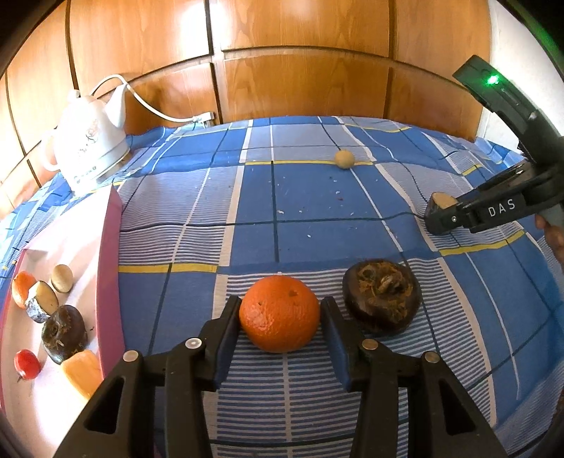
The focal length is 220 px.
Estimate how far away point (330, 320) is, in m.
0.09
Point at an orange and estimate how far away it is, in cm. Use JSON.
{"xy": [279, 312], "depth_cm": 9.1}
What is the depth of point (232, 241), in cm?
16.2
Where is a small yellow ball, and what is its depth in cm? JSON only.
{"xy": [343, 158], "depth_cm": 23.2}
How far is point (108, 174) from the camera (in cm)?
27.4
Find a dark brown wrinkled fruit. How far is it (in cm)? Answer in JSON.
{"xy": [380, 290], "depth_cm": 10.2}
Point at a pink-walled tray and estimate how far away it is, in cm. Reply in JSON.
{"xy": [97, 293], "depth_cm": 9.2}
